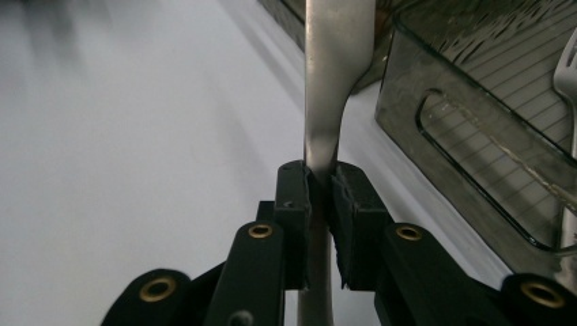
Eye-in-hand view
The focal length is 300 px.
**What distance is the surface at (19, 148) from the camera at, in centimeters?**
22.3

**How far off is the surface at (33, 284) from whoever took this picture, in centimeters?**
17.2

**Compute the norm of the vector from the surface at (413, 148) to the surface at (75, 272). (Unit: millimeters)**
212

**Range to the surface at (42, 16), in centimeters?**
30.3

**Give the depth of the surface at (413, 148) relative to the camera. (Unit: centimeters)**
17.4

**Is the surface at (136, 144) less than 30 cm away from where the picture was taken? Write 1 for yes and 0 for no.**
1

